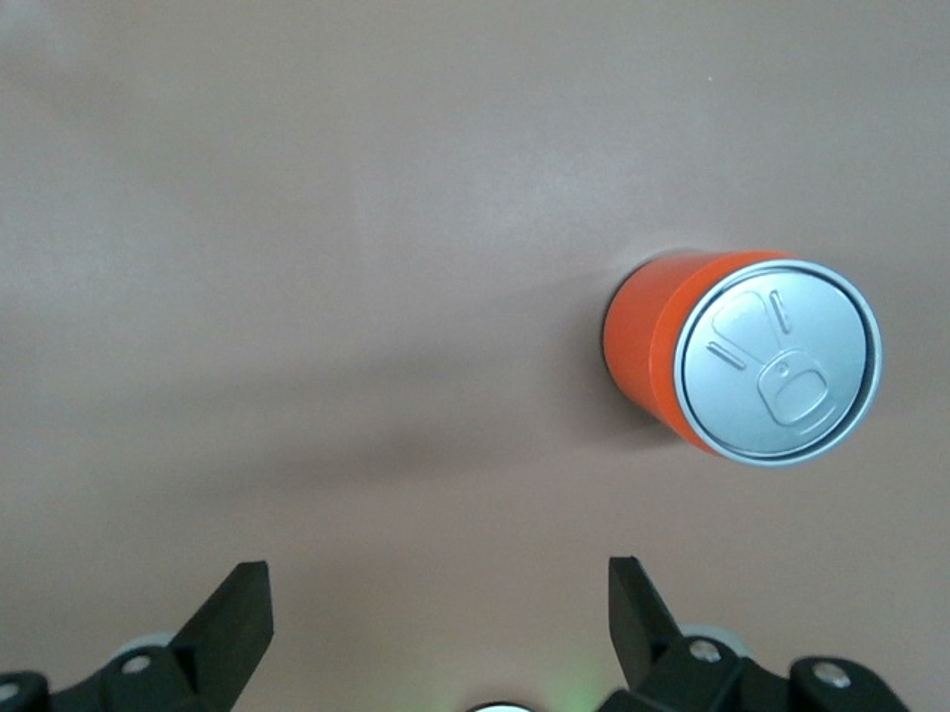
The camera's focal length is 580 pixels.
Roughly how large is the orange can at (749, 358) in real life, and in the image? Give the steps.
Real size ≈ 24.1 cm
Endpoints: (606, 358), (880, 358)
Size in pixels = 880 - 606 = 274 px
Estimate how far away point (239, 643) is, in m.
0.13
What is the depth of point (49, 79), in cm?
59.2
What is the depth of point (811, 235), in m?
0.63
